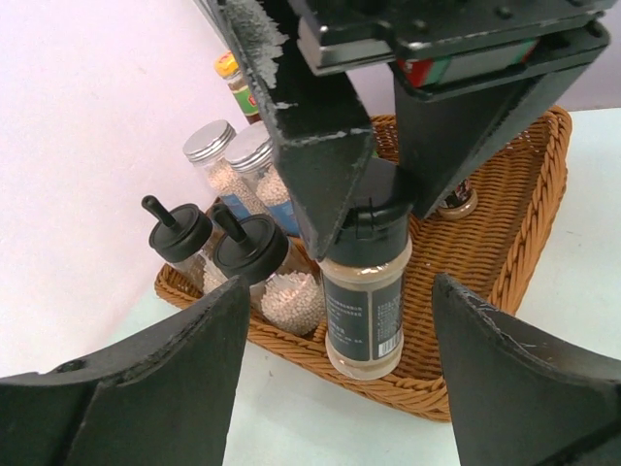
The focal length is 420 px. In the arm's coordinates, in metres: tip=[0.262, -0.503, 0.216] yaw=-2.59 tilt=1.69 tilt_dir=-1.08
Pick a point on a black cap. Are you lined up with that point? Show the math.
Black cap: pixel (373, 235)
Where the gripper would land if lowered vertically: (341, 284)
Gap right in the picture ≈ 0.016 m
Gap up in the picture ≈ 0.010 m
Picture right, in the arm's axes = (cos(yaw), sin(yaw)) = (cos(-2.59), sin(-2.59)) = (-0.852, -0.524)
Picture up, in the arm's axes = (-sin(yaw), cos(yaw)) = (0.524, -0.852)
Move = gap right * picture right + gap up * picture up = 0.016 * (-0.852, -0.524) + 0.010 * (0.524, -0.852) = (-0.008, -0.017) m
New position = tip + move = (0.262, -0.503) + (-0.008, -0.017) = (0.254, -0.520) m
Distance to move = sqrt((-0.008)^2 + (-0.017)^2) = 0.019 m
Lined up (within 0.02 m)? 0.019 < 0.02, so yes
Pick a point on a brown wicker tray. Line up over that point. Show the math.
Brown wicker tray: pixel (481, 248)
Where the gripper would land if lowered vertically: (341, 284)
Gap right in the picture ≈ 0.046 m
Gap up in the picture ≈ 0.165 m
Picture right, in the arm's axes = (cos(yaw), sin(yaw)) = (cos(-2.59), sin(-2.59)) = (-0.852, -0.524)
Picture up, in the arm's axes = (-sin(yaw), cos(yaw)) = (0.524, -0.852)
Move = gap right * picture right + gap up * picture up = 0.046 * (-0.852, -0.524) + 0.165 * (0.524, -0.852) = (0.047, -0.165) m
New position = tip + move = (0.262, -0.503) + (0.047, -0.165) = (0.309, -0.668) m
Distance to move = sqrt(0.047^2 + (-0.165)^2) = 0.172 m
Lined up before moving (within 0.02 m)? 0.172 >= 0.02, so no
